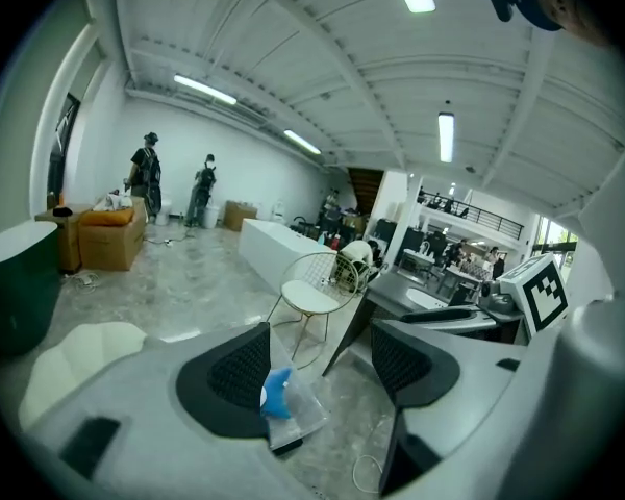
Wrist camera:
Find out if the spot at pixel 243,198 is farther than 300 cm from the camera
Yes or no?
yes

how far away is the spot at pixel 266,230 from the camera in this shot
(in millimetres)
~2046 mm

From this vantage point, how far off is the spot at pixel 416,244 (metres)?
~3.417 m

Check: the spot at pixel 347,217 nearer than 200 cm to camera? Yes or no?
no

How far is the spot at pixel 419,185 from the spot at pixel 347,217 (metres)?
~2.041 m

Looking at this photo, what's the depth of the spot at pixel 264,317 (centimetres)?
~132.0 cm

